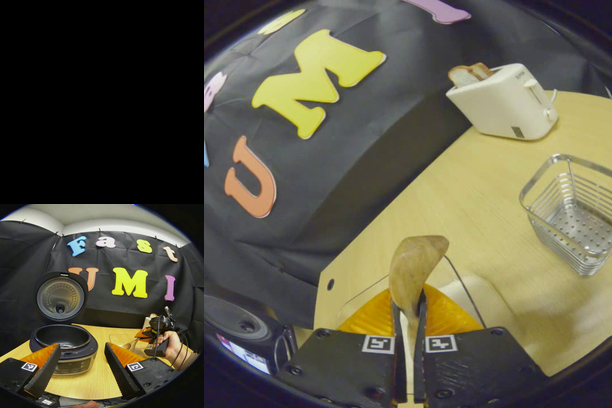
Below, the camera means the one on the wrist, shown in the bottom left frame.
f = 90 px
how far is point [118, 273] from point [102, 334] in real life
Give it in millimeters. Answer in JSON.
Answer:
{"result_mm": 597}
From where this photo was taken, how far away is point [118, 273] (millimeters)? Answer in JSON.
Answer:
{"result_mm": 754}
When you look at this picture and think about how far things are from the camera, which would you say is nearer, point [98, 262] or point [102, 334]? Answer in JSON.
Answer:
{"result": "point [102, 334]"}
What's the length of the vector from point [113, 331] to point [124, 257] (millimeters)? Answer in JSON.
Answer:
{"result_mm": 778}
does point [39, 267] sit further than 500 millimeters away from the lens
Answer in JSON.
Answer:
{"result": true}
